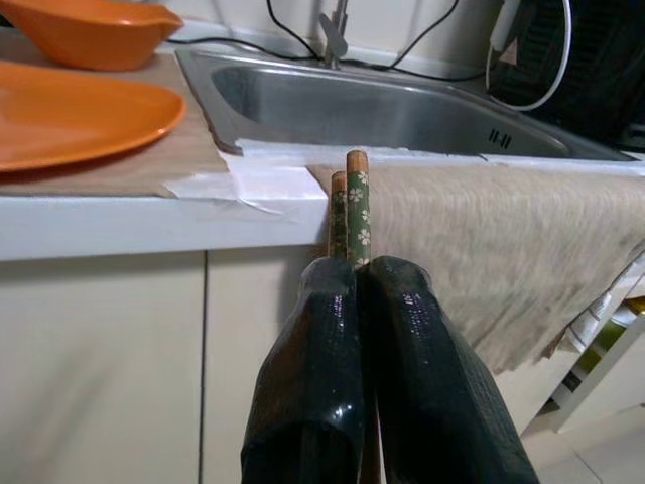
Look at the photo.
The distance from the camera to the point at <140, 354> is 300 mm.
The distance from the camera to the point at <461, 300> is 364 mm.
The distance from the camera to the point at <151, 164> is 243 mm.
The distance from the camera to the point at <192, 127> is 323 mm.
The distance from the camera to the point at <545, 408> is 729 mm.
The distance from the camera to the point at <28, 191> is 194 mm.
